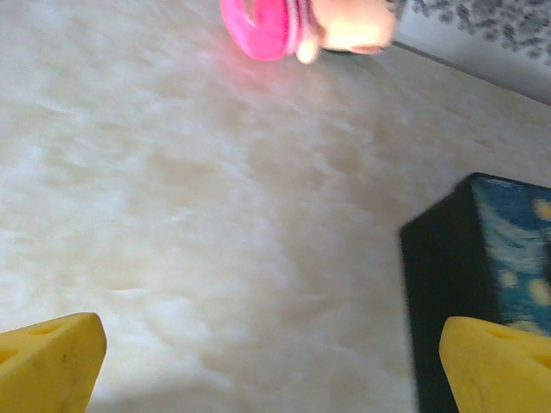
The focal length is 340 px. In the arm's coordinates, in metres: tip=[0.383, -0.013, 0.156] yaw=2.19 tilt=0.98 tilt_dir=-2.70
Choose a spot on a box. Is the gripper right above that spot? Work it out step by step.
Box: at (482, 285)
Where the gripper would land: (212, 367)
Offset right in the picture: about 0.145 m
Offset up in the picture: about 0.042 m
Picture right, in the arm's axes = (cos(yaw), sin(yaw)) = (cos(2.19), sin(2.19)) = (-0.580, 0.814)
Picture up, in the arm's axes = (-sin(yaw), cos(yaw)) = (-0.814, -0.580)
Move = offset right * picture right + offset up * picture up = 0.145 * (-0.580, 0.814) + 0.042 * (-0.814, -0.580) = (-0.118, 0.094) m
Target = tip + move = (0.383, -0.013) + (-0.118, 0.094) = (0.265, 0.081) m
Distance to move = sqrt((-0.118)^2 + 0.094^2) = 0.151 m
Lined up (within 0.02 m)? 0.151 >= 0.02, so no
